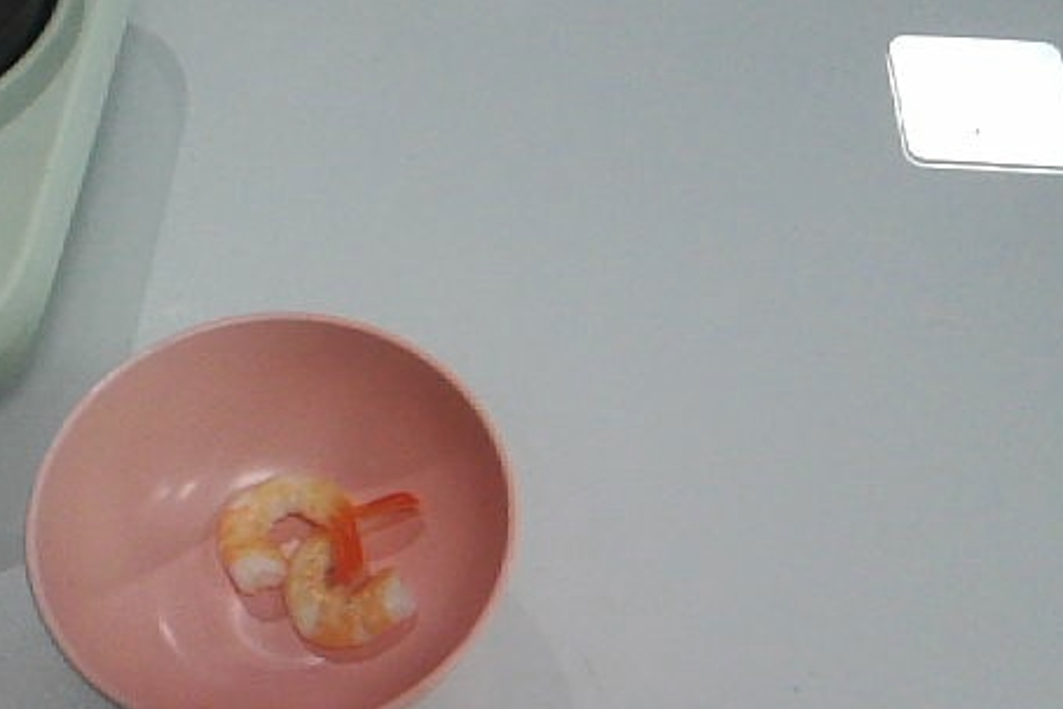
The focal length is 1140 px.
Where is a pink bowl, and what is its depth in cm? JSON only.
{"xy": [235, 403], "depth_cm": 36.4}
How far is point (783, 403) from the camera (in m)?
0.40
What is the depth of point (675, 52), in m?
0.49
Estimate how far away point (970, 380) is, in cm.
40.3
